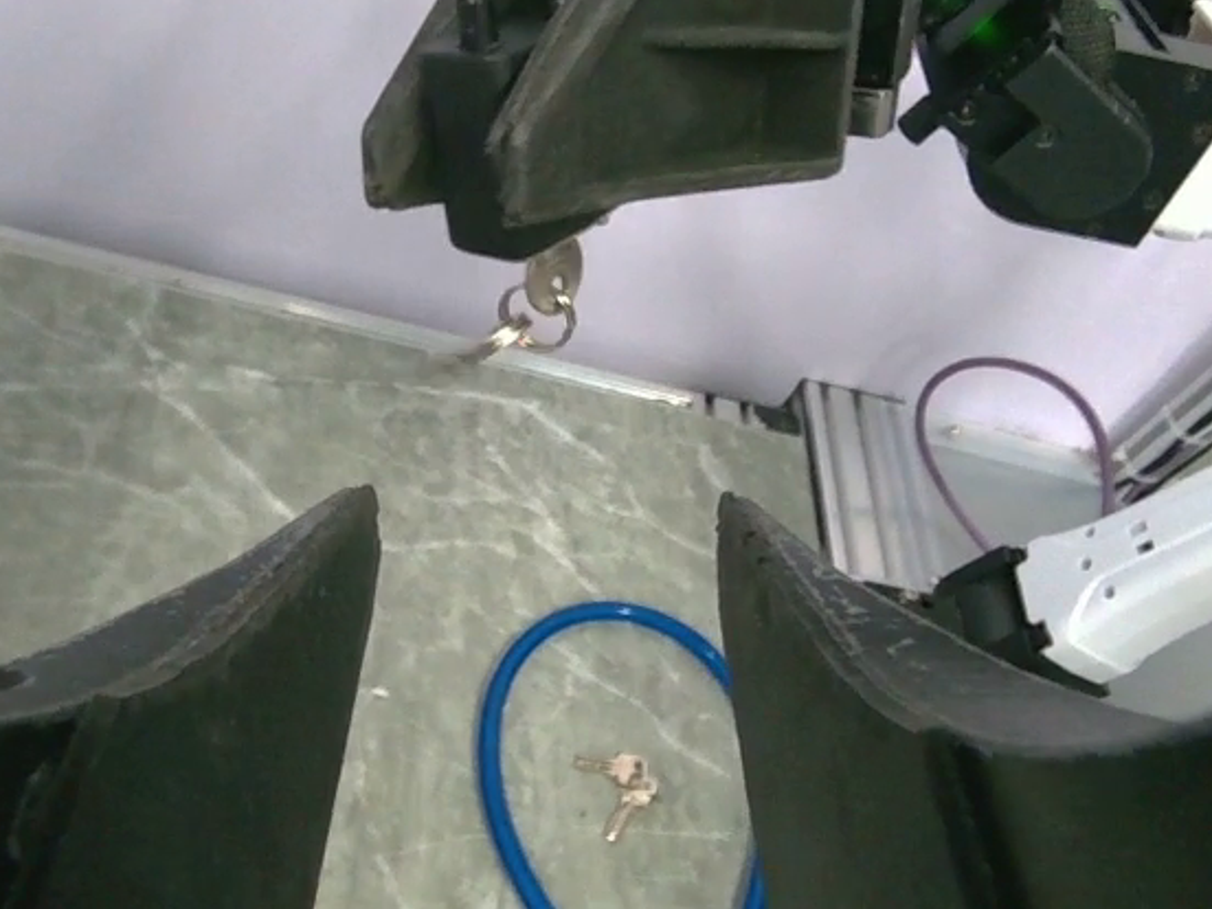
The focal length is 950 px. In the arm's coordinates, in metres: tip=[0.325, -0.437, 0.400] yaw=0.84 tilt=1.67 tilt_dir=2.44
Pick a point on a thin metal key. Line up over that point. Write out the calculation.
Thin metal key: pixel (644, 791)
Going straight down, the gripper lands: below the picture
Offset right in the picture ≈ 0.141 m
Offset up in the picture ≈ 0.121 m
Picture right, in the arm's axes = (cos(yaw), sin(yaw)) = (cos(0.84), sin(0.84)) = (0.667, 0.745)
Picture up, in the arm's axes = (-sin(yaw), cos(yaw)) = (-0.745, 0.667)
Move = offset right × picture right + offset up × picture up = 0.141 × (0.667, 0.745) + 0.121 × (-0.745, 0.667) = (0.004, 0.186) m
Target = tip + move = (0.325, -0.437) + (0.004, 0.186) = (0.329, -0.251) m
Length of the move = √(0.004² + 0.186²) = 0.186 m
Lined up before the move (within 0.02 m)? 0.186 ≥ 0.02, so no
